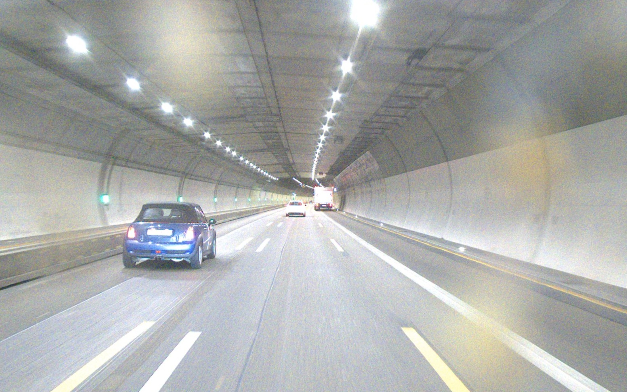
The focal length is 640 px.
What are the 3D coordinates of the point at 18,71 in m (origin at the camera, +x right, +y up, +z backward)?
(-8.02, 3.22, -17.46)

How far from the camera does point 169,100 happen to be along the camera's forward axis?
80.5 feet

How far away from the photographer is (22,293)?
33.7 feet

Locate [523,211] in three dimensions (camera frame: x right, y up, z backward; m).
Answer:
(5.66, -0.41, -17.21)

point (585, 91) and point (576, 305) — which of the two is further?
point (585, 91)

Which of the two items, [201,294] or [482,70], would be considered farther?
[482,70]

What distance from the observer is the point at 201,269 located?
13686 millimetres

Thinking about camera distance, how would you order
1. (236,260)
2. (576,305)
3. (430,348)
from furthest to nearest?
(236,260) > (576,305) > (430,348)

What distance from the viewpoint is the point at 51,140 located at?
2408cm

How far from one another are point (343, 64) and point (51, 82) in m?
8.94

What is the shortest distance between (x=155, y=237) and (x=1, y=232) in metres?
10.6

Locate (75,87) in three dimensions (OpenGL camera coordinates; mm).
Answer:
(-7238, 3162, -19569)

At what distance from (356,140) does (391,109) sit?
13.5 meters

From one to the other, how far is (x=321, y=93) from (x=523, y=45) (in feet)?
34.3

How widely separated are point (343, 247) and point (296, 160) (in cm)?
4510

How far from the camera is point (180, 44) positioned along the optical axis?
16357mm

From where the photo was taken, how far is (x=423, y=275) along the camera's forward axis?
43.4 ft

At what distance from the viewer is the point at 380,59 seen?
17.4m

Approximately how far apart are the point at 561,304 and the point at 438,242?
13.1 m

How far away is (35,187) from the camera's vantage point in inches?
937

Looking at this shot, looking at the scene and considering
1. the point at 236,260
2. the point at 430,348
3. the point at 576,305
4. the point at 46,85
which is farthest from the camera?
the point at 46,85

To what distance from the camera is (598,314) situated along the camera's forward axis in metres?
8.75

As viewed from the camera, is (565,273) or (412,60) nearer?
(565,273)
